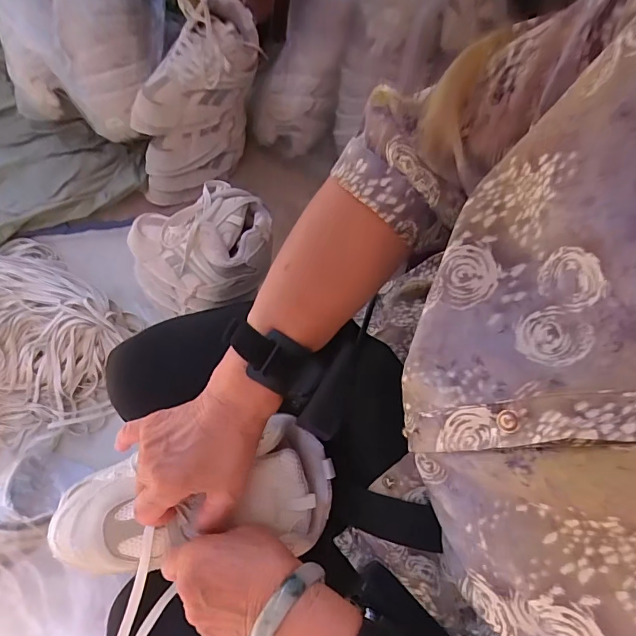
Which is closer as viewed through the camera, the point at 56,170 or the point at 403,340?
the point at 403,340

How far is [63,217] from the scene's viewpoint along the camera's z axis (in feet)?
2.89

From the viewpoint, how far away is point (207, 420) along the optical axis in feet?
0.97

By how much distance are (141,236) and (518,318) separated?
1.777 feet

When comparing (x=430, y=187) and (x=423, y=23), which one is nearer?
(x=430, y=187)

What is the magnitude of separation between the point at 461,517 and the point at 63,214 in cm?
92.8

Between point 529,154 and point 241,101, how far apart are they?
768 millimetres

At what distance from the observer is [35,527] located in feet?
1.86

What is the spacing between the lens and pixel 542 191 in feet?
0.70

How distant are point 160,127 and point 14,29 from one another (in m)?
0.39

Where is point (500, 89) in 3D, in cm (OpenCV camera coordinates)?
(8.7, -10.8, 24.6)

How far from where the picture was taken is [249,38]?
2.709 ft

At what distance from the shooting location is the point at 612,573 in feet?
0.53

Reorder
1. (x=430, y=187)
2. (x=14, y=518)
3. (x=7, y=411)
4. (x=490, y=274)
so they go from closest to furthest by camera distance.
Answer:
1. (x=490, y=274)
2. (x=430, y=187)
3. (x=14, y=518)
4. (x=7, y=411)

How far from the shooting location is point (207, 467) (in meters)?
0.28

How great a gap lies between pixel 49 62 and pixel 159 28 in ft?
0.73

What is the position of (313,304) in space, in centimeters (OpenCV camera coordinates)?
(-0.5, -0.6, 29.7)

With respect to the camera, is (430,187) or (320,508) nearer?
(430,187)

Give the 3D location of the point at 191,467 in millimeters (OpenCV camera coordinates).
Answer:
(-86, 102, 282)

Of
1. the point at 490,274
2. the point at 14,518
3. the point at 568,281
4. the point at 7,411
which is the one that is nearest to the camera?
the point at 568,281

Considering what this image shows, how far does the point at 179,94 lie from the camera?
0.81m

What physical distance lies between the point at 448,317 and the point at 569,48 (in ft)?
0.40

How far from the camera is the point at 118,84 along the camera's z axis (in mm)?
858
